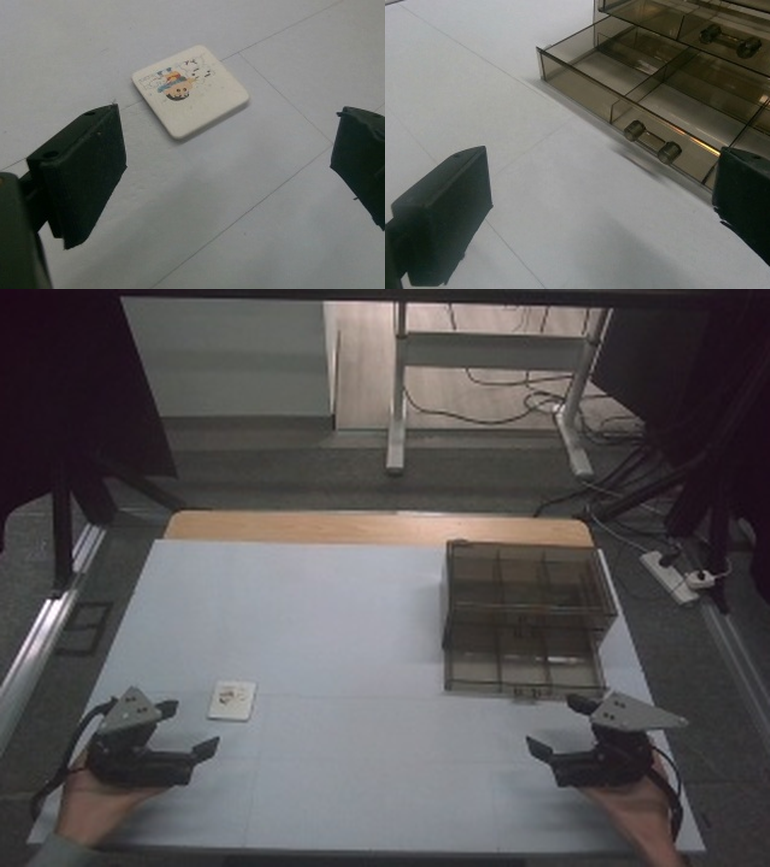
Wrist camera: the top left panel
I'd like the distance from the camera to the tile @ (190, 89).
roughly 16.3 cm

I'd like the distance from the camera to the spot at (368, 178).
roughly 7.7 cm

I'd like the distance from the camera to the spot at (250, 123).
roughly 15.8 cm

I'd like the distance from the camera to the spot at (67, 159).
roughly 6.9 cm

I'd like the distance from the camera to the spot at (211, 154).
roughly 14.8 cm

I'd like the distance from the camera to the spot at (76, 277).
roughly 11.9 cm

